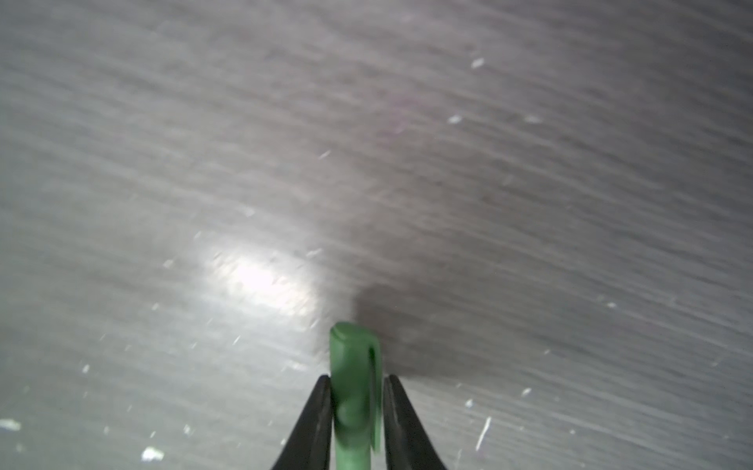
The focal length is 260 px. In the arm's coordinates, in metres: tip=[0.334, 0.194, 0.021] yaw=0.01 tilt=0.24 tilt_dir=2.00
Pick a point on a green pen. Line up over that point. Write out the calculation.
Green pen: pixel (354, 343)
Spot straight below the gripper: (364, 387)
Error right in the image ≈ -0.003 m
Error up in the image ≈ 0.022 m
Image right, in the arm's axes = (cos(yaw), sin(yaw)) = (cos(0.01), sin(0.01)) = (1.000, 0.010)
Image up, in the arm's axes = (-sin(yaw), cos(yaw)) = (-0.010, 1.000)
Move = error right × image right + error up × image up = -0.003 × (1.000, 0.010) + 0.022 × (-0.010, 1.000) = (-0.003, 0.022) m
New position = tip + move = (0.334, 0.194) + (-0.003, 0.022) = (0.331, 0.216) m
Distance to move = √((-0.003)² + 0.022²) = 0.022 m
Lined up before the move (within 0.02 m)? 0.022 ≥ 0.02, so no
